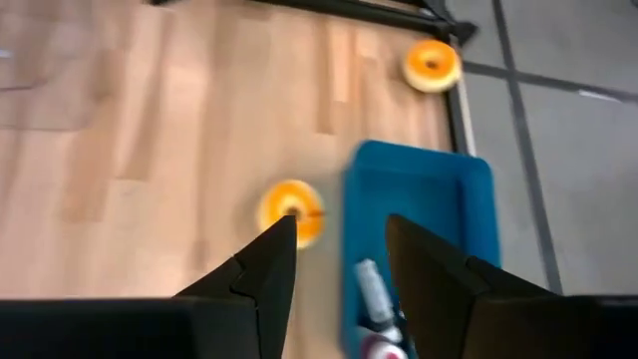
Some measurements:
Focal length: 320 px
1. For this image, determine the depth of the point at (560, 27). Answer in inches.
78.7 inches.
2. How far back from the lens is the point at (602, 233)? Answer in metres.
1.643 metres.
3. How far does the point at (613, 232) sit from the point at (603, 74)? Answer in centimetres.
100.7 centimetres.
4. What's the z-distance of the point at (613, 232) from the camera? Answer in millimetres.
1661 millimetres.
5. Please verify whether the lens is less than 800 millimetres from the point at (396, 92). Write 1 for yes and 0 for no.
1
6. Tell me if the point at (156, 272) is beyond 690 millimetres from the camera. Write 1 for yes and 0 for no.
0
